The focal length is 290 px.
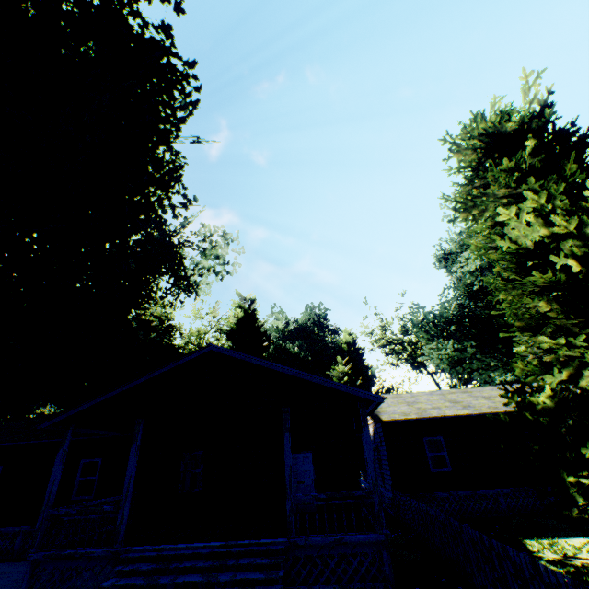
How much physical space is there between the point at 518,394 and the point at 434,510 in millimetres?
4614

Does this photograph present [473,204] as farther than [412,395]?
No

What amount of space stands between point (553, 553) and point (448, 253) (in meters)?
33.8

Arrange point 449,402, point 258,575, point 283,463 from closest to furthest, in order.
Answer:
point 258,575, point 283,463, point 449,402

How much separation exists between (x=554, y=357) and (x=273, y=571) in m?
8.35

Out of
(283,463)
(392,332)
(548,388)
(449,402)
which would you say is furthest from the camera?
(392,332)

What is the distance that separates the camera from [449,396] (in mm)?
19438

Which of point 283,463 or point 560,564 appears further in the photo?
point 283,463

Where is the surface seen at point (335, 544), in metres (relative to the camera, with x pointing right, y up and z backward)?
(1.11, -6.77, -7.98)

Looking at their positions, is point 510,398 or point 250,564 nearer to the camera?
point 510,398

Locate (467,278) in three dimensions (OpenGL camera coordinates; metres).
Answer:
(17.15, 1.59, -29.11)

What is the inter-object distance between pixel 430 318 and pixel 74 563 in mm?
33665

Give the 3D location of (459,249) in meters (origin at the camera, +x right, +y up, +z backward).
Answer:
(17.67, 4.77, -31.50)

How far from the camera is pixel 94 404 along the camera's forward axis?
986 cm

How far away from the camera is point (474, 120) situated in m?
9.11

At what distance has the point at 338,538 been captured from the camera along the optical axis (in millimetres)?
7898

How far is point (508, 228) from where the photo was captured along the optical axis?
7.73m

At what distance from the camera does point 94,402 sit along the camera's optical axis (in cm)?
984

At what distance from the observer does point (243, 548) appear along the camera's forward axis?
7.86 m

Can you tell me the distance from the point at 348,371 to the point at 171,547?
36.7m

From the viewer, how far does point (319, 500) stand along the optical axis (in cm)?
1255

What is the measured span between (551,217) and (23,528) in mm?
22209

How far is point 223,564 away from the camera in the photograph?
7.43 meters
